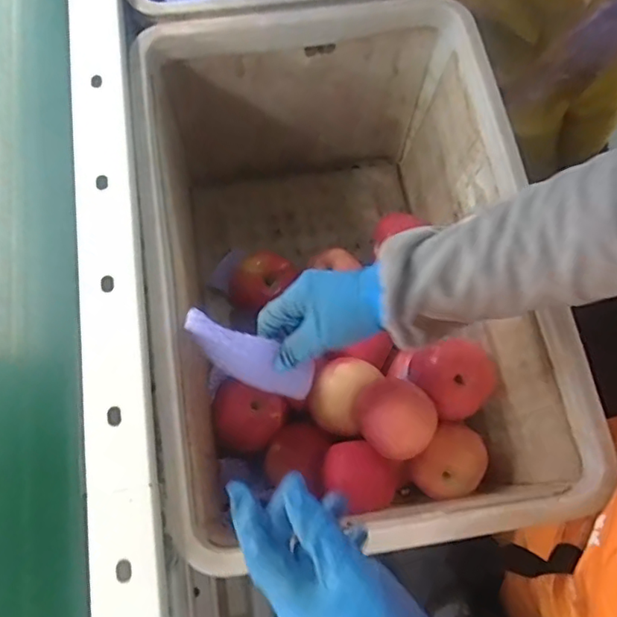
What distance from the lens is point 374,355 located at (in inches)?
25.78

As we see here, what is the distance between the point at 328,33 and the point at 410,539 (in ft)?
1.72

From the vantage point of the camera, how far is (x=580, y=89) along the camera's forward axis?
1.06 metres

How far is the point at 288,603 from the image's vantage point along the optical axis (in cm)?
33.3

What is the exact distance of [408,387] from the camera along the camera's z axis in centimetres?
56.4

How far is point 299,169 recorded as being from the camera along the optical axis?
846mm

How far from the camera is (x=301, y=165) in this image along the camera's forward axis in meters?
0.84

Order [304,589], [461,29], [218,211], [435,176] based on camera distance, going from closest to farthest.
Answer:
[304,589]
[461,29]
[435,176]
[218,211]

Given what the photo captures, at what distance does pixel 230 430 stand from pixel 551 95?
86.8cm

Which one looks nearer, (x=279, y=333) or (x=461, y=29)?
(x=279, y=333)

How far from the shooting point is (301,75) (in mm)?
663

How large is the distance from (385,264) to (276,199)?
0.42 metres

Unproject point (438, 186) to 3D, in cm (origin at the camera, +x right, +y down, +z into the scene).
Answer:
(16.2, -15.2, 71.3)

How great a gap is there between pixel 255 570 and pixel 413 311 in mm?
225

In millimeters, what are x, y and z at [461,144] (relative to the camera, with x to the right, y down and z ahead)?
(170, -183, 637)

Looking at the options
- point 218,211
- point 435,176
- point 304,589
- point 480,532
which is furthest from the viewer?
point 218,211

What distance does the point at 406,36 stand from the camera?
0.65 m

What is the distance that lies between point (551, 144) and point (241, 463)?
0.90 metres

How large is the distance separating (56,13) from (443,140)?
460 millimetres

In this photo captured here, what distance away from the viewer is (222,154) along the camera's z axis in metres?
0.80

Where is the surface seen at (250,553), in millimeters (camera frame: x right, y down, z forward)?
(-37, 155, 353)

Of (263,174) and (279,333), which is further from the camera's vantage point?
(263,174)

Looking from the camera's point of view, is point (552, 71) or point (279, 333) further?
point (552, 71)
